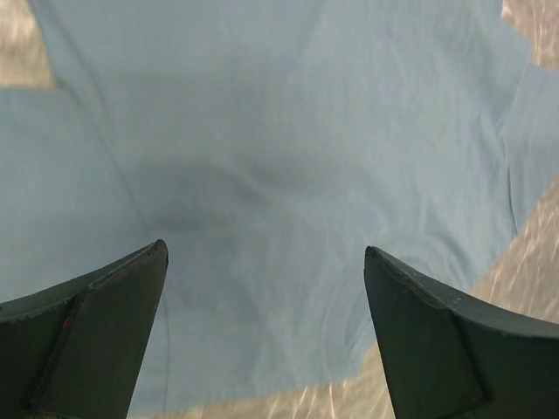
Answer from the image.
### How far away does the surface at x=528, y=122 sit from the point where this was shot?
466 mm

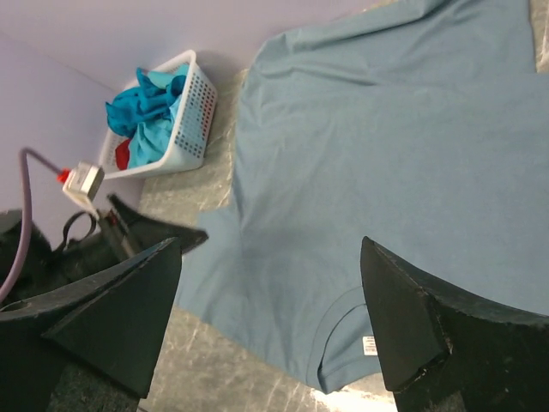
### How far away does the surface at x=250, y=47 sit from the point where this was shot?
687 mm

